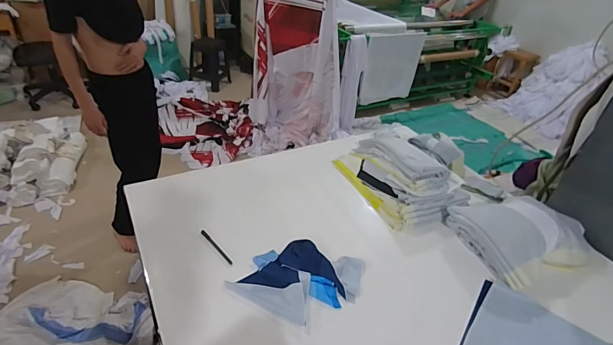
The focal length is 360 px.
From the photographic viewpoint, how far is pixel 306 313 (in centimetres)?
83.4

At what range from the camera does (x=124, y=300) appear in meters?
1.71

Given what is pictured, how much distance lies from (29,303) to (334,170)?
5.231 feet

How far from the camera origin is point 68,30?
4.938 ft

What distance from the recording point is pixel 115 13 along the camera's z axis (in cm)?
160.8

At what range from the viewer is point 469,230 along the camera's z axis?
104.5cm

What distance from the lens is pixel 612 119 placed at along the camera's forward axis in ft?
3.48

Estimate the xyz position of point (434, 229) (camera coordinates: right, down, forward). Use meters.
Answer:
(0.389, 0.175, 1.125)

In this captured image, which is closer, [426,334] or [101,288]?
[426,334]

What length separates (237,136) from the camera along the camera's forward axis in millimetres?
2892

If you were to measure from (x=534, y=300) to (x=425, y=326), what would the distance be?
327mm

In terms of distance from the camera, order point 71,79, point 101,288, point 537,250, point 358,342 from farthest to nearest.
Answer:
point 101,288
point 71,79
point 537,250
point 358,342

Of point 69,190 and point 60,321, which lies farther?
point 69,190

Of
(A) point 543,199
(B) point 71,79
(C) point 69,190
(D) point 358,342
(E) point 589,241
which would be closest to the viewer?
(D) point 358,342

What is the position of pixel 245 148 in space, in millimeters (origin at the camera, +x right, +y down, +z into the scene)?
(-500, -198, 2910)

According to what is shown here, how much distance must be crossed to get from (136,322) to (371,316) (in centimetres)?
117.8

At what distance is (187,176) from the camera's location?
118.0 centimetres

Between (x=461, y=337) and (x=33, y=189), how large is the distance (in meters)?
2.57

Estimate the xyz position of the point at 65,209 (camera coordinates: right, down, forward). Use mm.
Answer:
(-1522, 232, 2194)

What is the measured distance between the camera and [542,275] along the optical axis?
0.99 metres

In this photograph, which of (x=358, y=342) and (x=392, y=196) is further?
(x=392, y=196)

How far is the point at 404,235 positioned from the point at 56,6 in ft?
5.39

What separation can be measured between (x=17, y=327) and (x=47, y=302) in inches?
6.71
